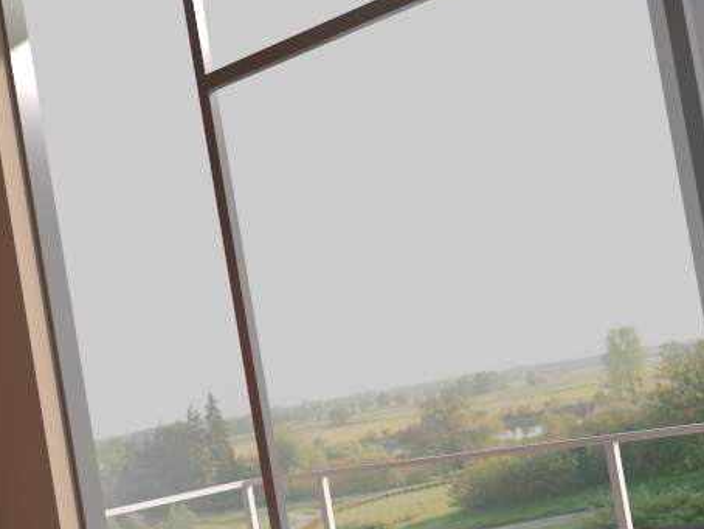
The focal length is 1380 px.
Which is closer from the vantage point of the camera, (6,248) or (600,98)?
(6,248)

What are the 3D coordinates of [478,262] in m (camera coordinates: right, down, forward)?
(2.07, -0.02, 22.40)

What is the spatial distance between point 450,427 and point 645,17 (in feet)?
25.0

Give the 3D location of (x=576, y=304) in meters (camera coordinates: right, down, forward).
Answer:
(3.69, 0.66, 22.49)

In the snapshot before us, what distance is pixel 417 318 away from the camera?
22.2 metres

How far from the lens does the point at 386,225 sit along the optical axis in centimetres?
2233

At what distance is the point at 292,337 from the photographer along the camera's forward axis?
72.1 feet

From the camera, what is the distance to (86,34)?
2221 centimetres

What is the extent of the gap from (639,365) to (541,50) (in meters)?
5.46

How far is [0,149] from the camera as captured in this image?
501 centimetres

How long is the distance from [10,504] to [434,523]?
17.3 meters

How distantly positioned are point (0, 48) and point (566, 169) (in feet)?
60.1

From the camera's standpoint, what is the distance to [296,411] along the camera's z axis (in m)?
21.9

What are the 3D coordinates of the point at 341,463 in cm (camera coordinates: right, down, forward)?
(-16, 317, 2183)

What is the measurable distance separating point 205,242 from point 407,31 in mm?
4790

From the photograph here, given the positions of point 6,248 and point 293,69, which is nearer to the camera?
point 6,248

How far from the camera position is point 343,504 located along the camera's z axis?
2176 cm

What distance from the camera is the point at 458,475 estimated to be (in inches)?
866

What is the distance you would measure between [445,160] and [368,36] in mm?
2382

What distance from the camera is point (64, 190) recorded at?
21.9m

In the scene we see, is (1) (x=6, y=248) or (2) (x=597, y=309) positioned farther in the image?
(2) (x=597, y=309)
